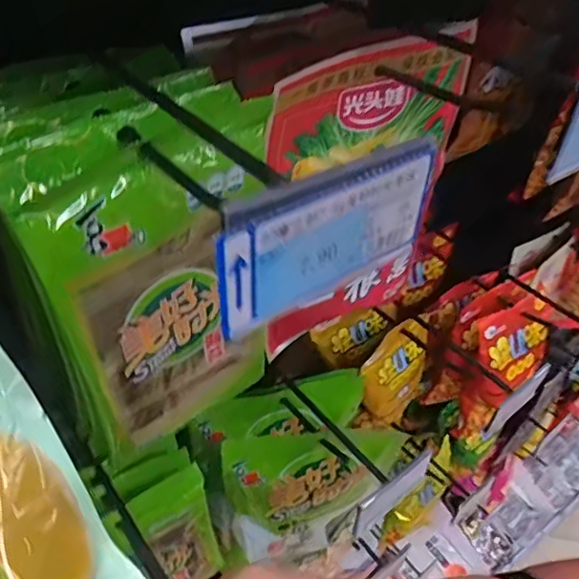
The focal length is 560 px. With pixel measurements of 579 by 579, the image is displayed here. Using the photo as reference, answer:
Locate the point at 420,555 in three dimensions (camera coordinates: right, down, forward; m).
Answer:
(0.317, 0.642, 1.359)

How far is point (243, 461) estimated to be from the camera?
0.50m

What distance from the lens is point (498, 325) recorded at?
630 millimetres

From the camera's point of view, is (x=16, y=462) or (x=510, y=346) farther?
(x=510, y=346)

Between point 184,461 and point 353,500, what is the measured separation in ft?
0.63

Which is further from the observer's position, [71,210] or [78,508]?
[71,210]

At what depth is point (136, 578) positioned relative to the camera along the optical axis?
8.51 inches

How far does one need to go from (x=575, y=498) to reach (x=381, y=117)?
4.659 ft

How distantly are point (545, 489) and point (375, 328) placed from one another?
1.04 metres

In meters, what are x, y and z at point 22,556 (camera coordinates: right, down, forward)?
(-0.087, 0.087, 0.184)

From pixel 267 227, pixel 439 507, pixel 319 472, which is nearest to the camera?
pixel 267 227

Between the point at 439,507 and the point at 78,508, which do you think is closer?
the point at 78,508

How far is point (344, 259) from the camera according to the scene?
0.617 ft

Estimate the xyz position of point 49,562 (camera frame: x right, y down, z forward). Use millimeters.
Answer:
(-81, 92, 189)

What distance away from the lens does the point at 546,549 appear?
60.62 inches

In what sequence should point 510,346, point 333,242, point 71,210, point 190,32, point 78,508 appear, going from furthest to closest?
point 510,346
point 190,32
point 71,210
point 78,508
point 333,242

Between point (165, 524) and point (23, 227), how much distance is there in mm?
314

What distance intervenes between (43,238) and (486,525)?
1.38m

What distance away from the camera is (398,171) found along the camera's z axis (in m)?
0.18

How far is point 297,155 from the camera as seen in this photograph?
36.4 centimetres

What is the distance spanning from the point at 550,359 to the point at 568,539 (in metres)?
0.84

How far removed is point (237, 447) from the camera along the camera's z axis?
0.50m

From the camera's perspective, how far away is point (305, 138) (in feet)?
1.18
